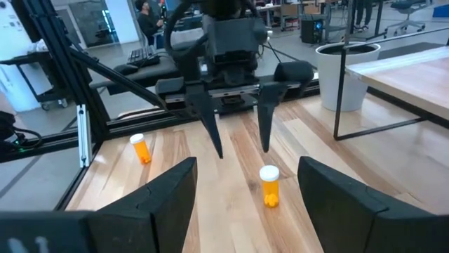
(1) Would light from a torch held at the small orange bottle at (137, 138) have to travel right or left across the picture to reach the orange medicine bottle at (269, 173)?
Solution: right
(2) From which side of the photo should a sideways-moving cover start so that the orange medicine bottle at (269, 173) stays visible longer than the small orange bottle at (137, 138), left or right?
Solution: left
